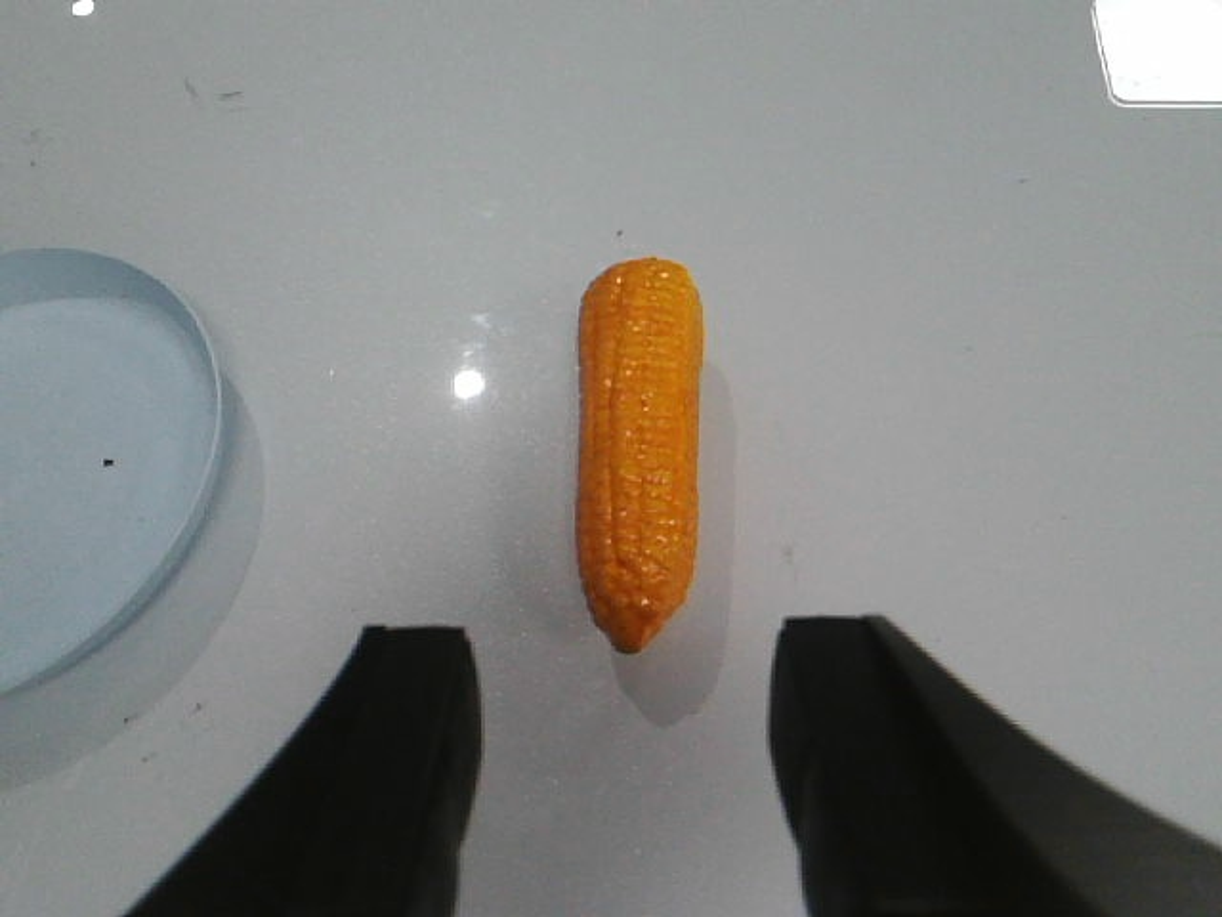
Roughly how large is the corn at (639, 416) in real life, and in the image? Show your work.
Physical size ≈ 13.2 cm
Edges: (637, 650), (641, 260)
Size in pixels = √((641 − 637)² + (650 − 260)²) = 390 px
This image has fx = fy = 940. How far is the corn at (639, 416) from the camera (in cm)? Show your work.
Depth = focal length × physical size ÷ size in pixels = 940 × 13.2 ÷ 390 = 31.8 cm
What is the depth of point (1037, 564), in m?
0.311
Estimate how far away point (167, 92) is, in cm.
44.2
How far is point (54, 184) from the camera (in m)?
0.421
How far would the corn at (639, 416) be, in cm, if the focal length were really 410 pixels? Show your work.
Depth = focal length × physical size ÷ size in pixels = 410 × 13.2 ÷ 390 = 13.9 cm
